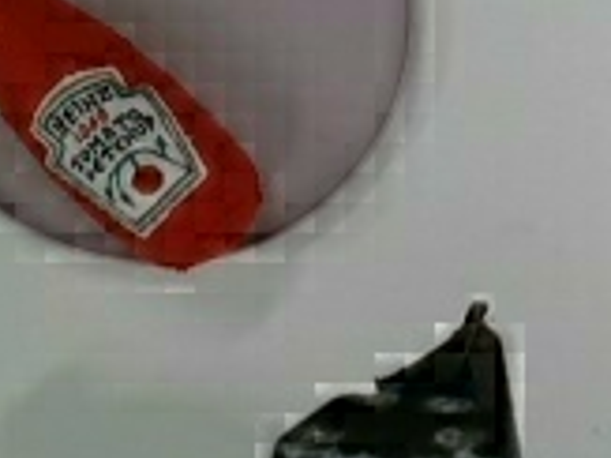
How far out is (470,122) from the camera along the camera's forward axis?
1.864 ft

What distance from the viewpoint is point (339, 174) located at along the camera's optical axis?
0.567 metres

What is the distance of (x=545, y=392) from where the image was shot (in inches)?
22.44

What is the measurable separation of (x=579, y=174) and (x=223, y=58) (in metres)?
0.185

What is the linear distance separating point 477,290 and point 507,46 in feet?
0.402

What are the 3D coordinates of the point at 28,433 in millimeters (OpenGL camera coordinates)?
(-132, -98, -584)

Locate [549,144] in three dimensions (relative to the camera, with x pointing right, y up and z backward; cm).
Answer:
(12.1, 4.2, -56.6)

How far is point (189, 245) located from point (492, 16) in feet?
0.622

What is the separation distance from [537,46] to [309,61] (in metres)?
0.114

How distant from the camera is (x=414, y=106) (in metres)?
0.569

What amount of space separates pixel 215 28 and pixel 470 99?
5.10 inches

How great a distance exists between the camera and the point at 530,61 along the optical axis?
1.856 ft

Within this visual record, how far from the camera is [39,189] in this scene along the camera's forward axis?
1.876 ft

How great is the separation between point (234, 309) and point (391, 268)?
79 mm

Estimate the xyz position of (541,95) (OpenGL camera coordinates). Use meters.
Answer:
(0.117, 0.066, -0.566)

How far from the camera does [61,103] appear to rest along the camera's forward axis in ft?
1.661

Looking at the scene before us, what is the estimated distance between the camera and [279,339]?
576mm

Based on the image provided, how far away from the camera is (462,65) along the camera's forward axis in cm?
56.8
